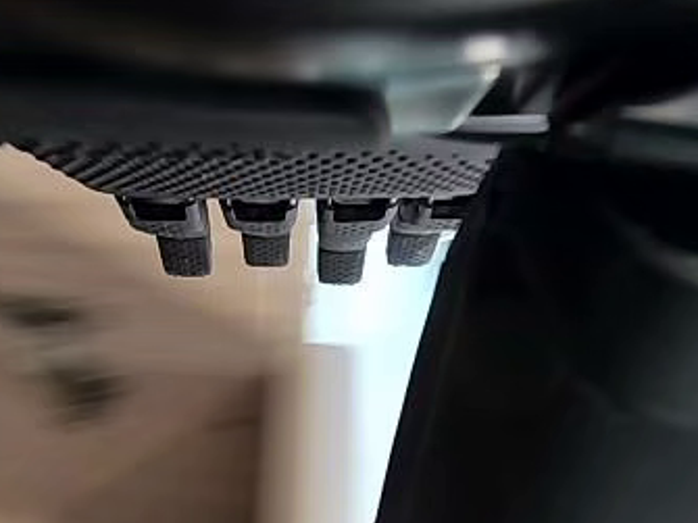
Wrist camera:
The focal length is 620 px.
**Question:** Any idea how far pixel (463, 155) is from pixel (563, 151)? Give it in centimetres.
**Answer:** 1.9 cm

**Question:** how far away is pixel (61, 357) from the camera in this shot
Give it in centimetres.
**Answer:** 27.3 cm

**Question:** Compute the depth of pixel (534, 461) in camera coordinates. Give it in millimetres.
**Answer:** 48 mm

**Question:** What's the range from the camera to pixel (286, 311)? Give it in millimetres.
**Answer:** 250 mm

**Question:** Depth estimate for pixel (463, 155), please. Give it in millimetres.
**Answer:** 70 mm

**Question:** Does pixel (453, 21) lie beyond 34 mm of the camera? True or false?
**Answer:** true

